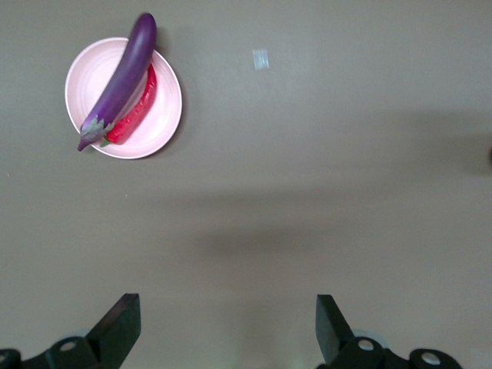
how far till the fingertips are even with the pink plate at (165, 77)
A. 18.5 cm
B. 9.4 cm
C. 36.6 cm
C.
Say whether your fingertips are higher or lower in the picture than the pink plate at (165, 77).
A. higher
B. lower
B.
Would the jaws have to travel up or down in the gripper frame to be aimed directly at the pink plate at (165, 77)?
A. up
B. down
A.
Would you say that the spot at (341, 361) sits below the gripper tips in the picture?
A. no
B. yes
B.
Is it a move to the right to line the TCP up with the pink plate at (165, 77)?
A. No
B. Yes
A.
